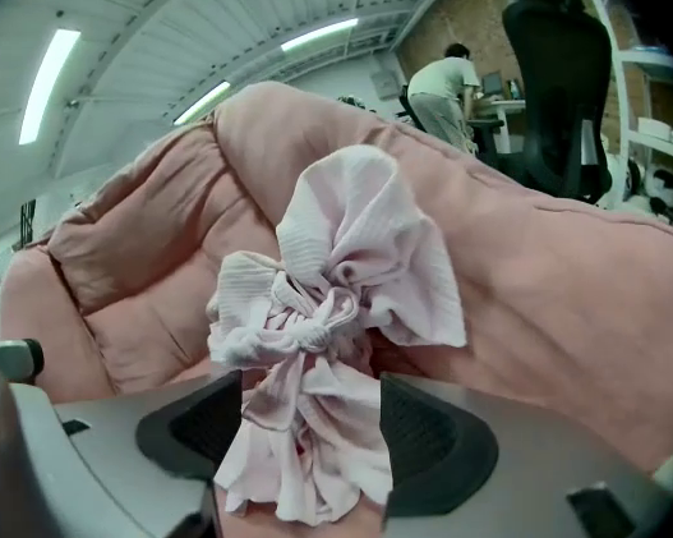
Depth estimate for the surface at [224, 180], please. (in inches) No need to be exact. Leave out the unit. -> 10
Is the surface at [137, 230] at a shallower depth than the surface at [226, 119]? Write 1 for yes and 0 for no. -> 1
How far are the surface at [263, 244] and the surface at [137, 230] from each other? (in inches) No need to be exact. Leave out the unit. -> 8
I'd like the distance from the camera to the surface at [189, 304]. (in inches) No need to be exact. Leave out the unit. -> 9
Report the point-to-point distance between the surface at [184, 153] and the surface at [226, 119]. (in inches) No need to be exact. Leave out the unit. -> 4
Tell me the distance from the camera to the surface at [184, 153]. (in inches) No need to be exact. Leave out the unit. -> 9
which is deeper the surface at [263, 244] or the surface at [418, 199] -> surface at [263, 244]
